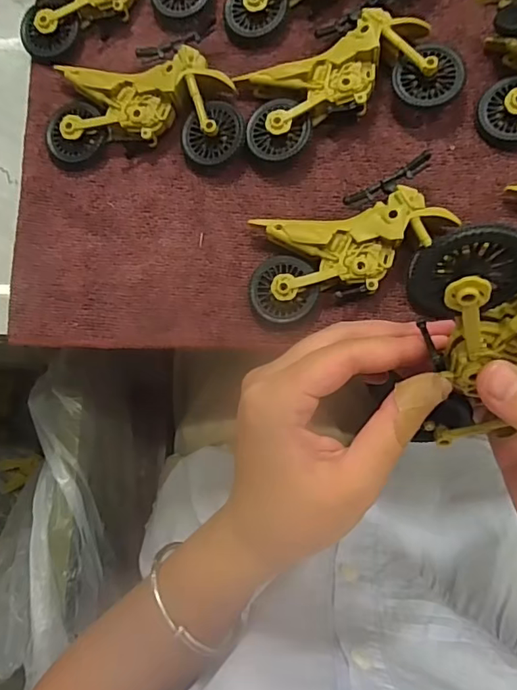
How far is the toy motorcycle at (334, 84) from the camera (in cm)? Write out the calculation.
Edge pixels: (245, 137), (462, 59)
True span ≈ 12.6 cm
Span in pixels = √((462 - 245)² + (137 - 59)²) = 231 px
Focal length ≈ 510 px
Distance = focal length × true span / span in pixels = 510 × 12.6 / 231 = 27.8 cm
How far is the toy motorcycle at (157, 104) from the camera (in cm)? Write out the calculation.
Edge pixels: (47, 128), (243, 130)
True span ≈ 11.3 cm
Span in pixels = √((243 - 47)² + (130 - 128)²) = 196 px
Distance = focal length × true span / span in pixels = 510 × 11.3 / 196 = 29.4 cm
